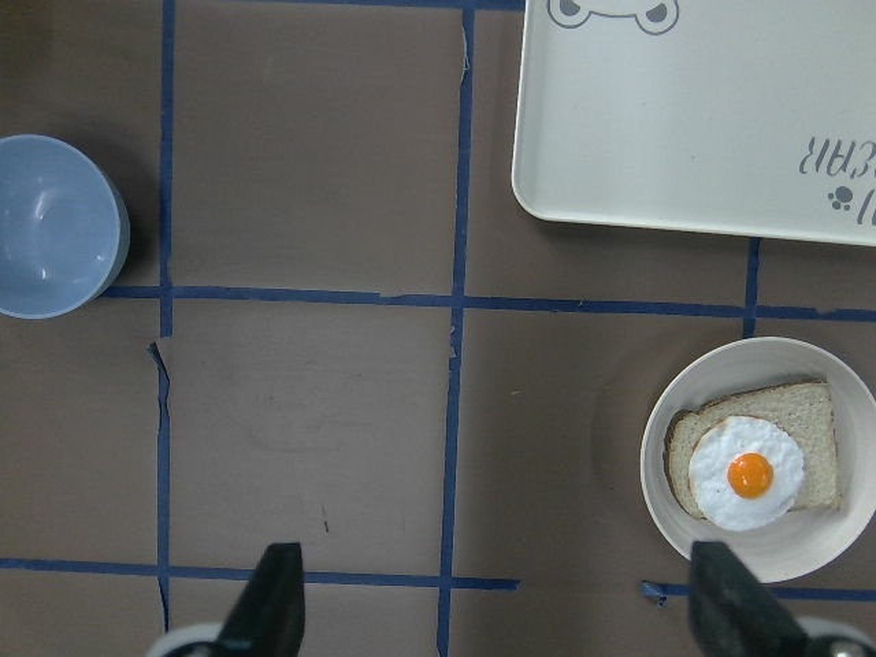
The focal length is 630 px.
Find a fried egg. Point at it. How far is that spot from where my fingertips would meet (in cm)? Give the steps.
Where the fingertips would meet: pixel (490, 558), depth: about 16.0 cm
Fried egg: pixel (746, 472), depth: about 49.7 cm
Forward = object depth - fingertip depth = 49.7 - 16.0 = 33.7 cm
Right of the fingertips: about 22.6 cm
Down from the fingertips: about 5.4 cm
Straight-line distance = sqrt(forward^2 + right^2 + down^2) = sqrt(33.7^2 + 22.6^2 + 5.4^2) = 40.9 cm
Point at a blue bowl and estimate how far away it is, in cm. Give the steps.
Position in the image: (65, 232)
Edge pixels: (65, 144), (65, 312)
Size in pixels = 312 - 144 = 168 px
True size: about 12.6 cm
Distance from the camera = focal length * true size / size in pixels = 630 * 12.6 / 168 = 47.2 cm
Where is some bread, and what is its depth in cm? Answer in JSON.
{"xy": [798, 409], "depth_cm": 50.6}
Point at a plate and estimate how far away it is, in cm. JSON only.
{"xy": [789, 548], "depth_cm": 52.0}
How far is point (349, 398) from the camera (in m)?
0.527
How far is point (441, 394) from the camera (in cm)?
52.7
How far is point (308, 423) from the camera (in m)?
0.529
